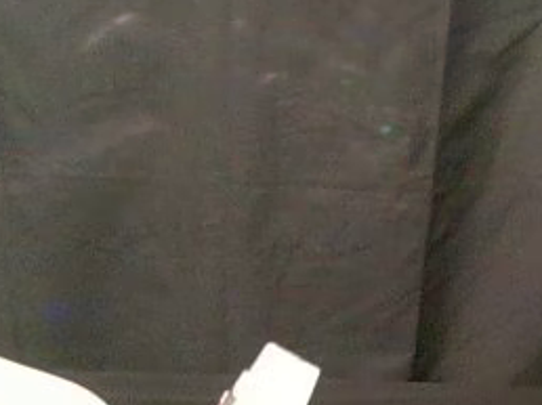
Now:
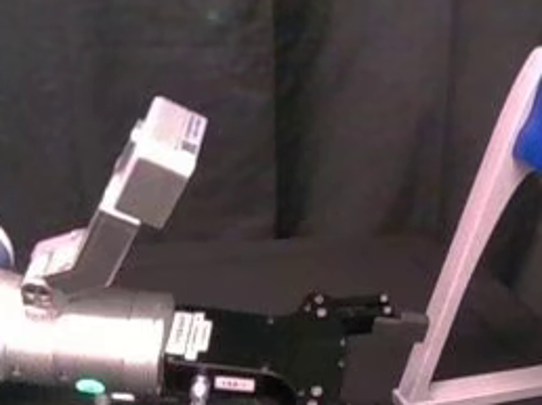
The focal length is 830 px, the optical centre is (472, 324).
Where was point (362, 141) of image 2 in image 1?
[510, 291]
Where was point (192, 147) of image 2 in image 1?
out of view
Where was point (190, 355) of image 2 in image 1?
out of view
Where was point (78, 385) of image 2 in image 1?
out of view
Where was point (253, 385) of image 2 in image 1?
out of view
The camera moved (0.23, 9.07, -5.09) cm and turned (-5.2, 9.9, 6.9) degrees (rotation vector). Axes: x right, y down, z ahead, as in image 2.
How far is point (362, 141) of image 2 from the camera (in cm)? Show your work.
Match in image 1: (510, 291)
Lens distortion: small
With the camera's turn undone = (510, 291) rotated by (5.2, -9.9, -6.9) degrees = (357, 219)
Shift in y = 219 - 141 = 78 px
Pixels from centre = 219 - 324 = -105 px
Depth = (focal length * move down - pixels from centre * move ahead) / shift = (830 * 9.07 - (-105) * (-5.09)) / 78 = (7528.1 - 534.45) / 78 = 6993.65 / 78 = 89.7 cm
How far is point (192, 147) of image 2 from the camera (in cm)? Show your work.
Match in image 1: out of view, so can't triangulate
Depth ~ 35.3 cm
